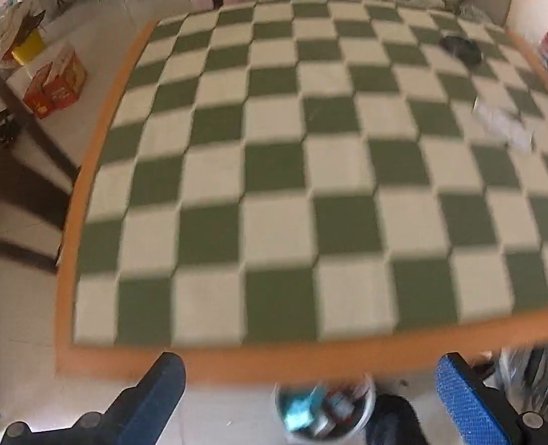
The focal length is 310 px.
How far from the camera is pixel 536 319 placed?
254mm

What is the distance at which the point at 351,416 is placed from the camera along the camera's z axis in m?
0.646

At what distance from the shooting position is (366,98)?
410 millimetres

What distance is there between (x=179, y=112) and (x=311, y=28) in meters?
0.303

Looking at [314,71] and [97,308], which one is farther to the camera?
[314,71]

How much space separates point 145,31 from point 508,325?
0.870 metres

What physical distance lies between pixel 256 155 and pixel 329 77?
188 millimetres

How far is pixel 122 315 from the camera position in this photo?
0.997 feet

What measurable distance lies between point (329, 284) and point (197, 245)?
0.147 m

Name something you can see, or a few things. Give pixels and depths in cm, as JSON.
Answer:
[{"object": "checkered table", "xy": [347, 186], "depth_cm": 34.7}]

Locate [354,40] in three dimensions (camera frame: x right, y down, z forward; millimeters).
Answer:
(134, -342, 483)

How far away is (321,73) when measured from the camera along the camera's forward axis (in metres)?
0.441

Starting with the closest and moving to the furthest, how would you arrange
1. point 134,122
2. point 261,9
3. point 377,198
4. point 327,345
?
point 327,345 → point 377,198 → point 134,122 → point 261,9

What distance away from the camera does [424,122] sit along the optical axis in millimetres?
386

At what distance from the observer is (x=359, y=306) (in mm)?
286

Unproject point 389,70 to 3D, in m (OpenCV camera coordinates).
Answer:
(0.180, -0.261, 0.441)

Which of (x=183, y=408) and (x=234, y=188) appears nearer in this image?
(x=234, y=188)

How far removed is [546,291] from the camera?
267 millimetres
